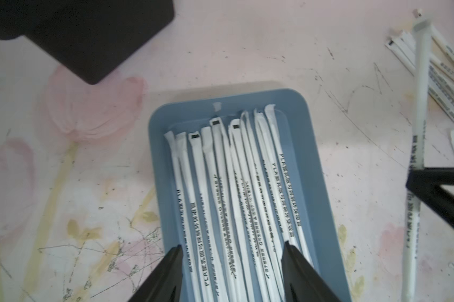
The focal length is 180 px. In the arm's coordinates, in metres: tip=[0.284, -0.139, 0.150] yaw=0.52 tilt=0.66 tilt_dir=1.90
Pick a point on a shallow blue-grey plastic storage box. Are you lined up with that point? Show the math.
Shallow blue-grey plastic storage box: at (180, 117)
Where the gripper would land if it went straight down: (219, 220)
Error right in the picture ≈ -0.049 m
Error up in the picture ≈ 0.117 m
Picture right, in the arm's axes = (cos(yaw), sin(yaw)) = (cos(0.52), sin(0.52)) = (0.868, 0.497)
Picture up, in the arm's axes = (-sin(yaw), cos(yaw)) = (-0.497, 0.868)
Move = error right · picture right + error up · picture up = -0.049 · (0.868, 0.497) + 0.117 · (-0.497, 0.868) = (-0.101, 0.077) m
New position = tip + move = (0.284, -0.139) + (-0.101, 0.077) = (0.183, -0.062) m
Distance to move = √((-0.101)² + 0.077²) = 0.127 m
Lined up (within 0.02 m)? 0.127 ≥ 0.02, so no
